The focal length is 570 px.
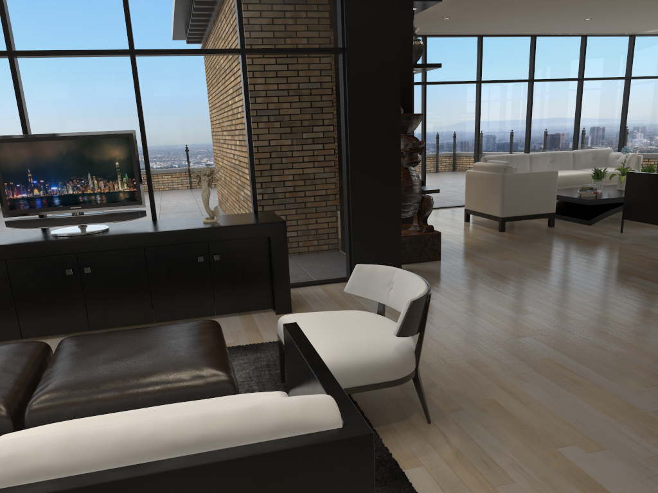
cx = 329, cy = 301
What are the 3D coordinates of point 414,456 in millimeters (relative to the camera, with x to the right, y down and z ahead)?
(377, 686, 2493)

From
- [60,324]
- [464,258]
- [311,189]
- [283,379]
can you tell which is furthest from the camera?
[464,258]

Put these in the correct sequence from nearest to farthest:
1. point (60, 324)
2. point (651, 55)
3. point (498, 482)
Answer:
point (498, 482)
point (60, 324)
point (651, 55)

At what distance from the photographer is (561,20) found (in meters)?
8.15

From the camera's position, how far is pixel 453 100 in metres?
9.36

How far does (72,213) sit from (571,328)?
369 centimetres

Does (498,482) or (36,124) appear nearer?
(498,482)

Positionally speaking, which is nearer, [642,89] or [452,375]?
[452,375]

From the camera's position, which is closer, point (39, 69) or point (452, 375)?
point (452, 375)

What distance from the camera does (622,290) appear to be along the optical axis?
15.5 feet

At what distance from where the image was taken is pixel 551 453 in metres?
2.47

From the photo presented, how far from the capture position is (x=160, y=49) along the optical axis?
4428mm

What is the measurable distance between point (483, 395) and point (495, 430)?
0.37 meters

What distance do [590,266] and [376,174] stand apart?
2316 millimetres

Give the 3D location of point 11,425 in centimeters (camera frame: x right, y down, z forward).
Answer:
(-120, 47, 215)

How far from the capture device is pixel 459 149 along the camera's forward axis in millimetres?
9616

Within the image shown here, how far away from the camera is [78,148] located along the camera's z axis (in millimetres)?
4073

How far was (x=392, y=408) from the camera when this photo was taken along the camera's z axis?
2.93 metres

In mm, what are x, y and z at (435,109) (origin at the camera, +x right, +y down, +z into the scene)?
(1746, -3145, 9313)

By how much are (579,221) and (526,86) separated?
3171 millimetres

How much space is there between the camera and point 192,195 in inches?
191

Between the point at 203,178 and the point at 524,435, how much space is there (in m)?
2.96

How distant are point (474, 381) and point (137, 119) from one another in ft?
10.9
